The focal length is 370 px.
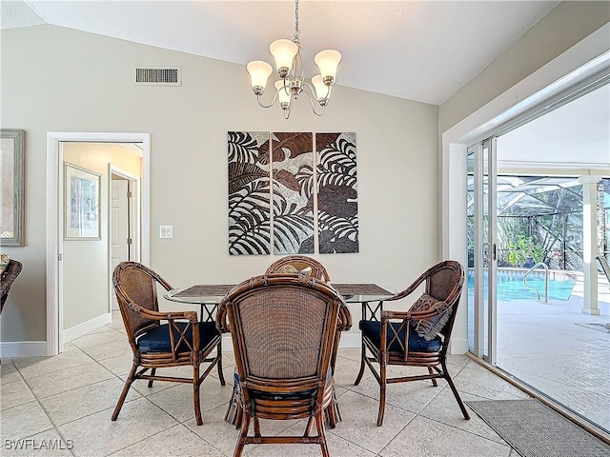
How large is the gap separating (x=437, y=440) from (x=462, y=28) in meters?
2.60

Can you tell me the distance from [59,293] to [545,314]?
5788 millimetres

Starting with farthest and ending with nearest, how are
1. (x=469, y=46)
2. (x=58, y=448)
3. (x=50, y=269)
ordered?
1. (x=50, y=269)
2. (x=469, y=46)
3. (x=58, y=448)

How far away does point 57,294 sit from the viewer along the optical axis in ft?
11.5

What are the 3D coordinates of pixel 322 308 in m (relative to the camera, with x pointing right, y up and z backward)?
(0.07, -0.34, -1.55)

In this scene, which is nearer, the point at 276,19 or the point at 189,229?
the point at 276,19

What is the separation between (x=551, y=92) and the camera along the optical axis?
224cm

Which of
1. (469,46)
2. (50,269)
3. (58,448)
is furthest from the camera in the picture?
(50,269)

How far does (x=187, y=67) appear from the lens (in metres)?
3.56

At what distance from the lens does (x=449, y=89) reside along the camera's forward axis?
3.36 meters

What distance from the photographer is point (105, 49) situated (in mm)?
3496

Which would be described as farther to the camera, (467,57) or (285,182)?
(285,182)

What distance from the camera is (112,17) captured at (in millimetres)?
3123

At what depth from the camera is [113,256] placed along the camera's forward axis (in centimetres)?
565

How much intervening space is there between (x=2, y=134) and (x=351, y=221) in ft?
11.0

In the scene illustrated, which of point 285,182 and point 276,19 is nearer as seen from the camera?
point 276,19

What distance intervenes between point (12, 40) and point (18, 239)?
6.13 feet

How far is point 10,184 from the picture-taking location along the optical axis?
11.1 ft

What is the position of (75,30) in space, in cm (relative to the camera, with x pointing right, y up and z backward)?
(-217, 188, -347)

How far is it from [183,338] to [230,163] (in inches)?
74.9

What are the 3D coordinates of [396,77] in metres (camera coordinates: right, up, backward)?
(0.83, 1.38, -3.35)

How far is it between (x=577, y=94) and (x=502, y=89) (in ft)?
1.74

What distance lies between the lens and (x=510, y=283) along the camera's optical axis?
4.07 meters
